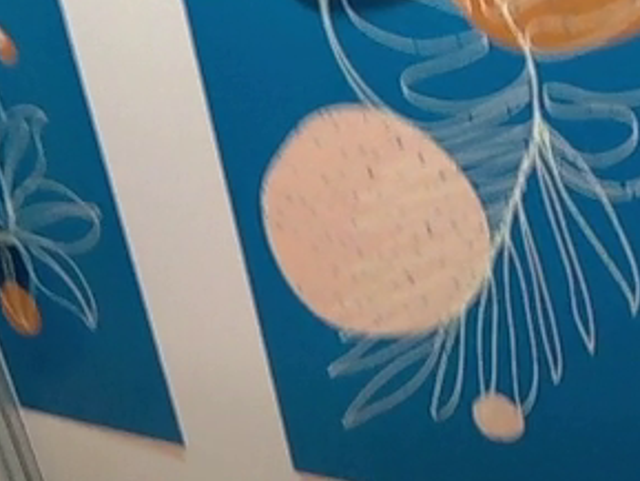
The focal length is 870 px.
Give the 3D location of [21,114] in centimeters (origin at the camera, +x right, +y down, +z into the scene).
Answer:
(-26.8, -11.4, 75.5)

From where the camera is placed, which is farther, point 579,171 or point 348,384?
point 348,384

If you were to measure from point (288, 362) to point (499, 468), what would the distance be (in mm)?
177

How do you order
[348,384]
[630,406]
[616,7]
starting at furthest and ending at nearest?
1. [348,384]
2. [630,406]
3. [616,7]

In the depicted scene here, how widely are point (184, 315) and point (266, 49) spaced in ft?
0.84

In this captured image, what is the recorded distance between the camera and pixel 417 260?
23.88 inches

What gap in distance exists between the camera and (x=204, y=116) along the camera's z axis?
65.0 cm

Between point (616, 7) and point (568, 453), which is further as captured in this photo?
point (568, 453)

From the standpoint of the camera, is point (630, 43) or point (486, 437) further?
point (486, 437)

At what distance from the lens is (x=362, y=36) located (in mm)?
561

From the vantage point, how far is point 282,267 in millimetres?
668

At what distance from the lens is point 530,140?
0.54 metres

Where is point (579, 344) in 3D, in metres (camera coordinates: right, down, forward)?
(0.159, 0.065, 0.570)

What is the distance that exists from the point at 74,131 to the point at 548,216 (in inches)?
15.64

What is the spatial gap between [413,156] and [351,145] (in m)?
0.04

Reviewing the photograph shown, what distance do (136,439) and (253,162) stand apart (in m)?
0.36

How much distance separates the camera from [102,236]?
0.76m

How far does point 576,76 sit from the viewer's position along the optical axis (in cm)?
50.8

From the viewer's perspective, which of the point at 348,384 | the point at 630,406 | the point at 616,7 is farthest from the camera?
the point at 348,384

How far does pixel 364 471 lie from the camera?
0.71m

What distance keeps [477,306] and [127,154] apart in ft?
1.00

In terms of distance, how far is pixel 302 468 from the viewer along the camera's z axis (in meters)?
0.74

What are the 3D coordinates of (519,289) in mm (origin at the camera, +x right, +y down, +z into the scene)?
(124, 31, 576)
